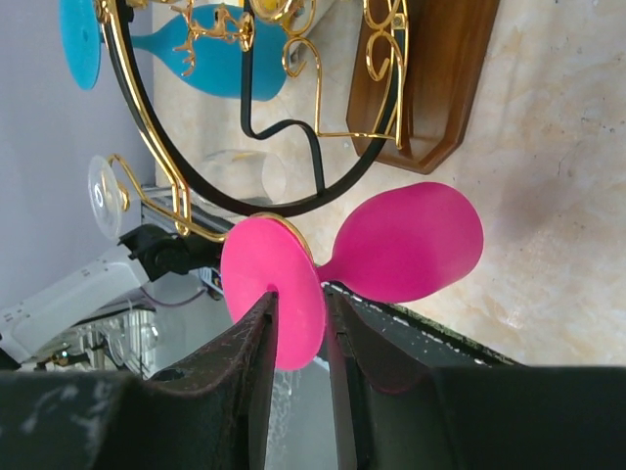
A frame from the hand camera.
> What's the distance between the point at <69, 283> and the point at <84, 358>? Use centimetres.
Somewhere around 96.7cm.
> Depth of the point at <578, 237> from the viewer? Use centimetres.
About 31.1cm from the camera.
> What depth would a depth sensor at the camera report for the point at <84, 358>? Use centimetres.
Roughly 131.3cm.
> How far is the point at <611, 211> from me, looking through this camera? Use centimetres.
29.3cm, roughly.
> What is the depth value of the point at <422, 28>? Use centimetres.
It's roughly 36.1cm from the lens.
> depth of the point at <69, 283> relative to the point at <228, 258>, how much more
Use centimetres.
The gap is 33.9cm.
